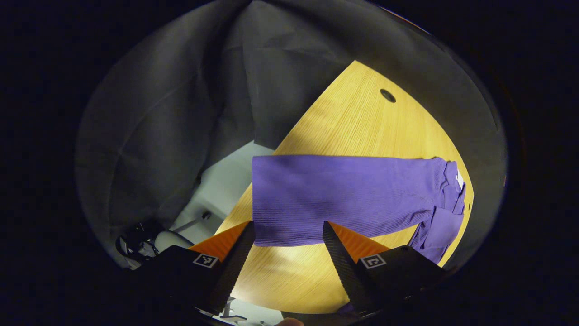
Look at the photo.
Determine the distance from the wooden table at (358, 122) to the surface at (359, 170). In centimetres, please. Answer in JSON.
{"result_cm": 11.3}
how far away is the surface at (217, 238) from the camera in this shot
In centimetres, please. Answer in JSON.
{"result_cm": 10.0}
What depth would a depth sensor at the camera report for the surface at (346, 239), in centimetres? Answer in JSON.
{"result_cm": 10.2}
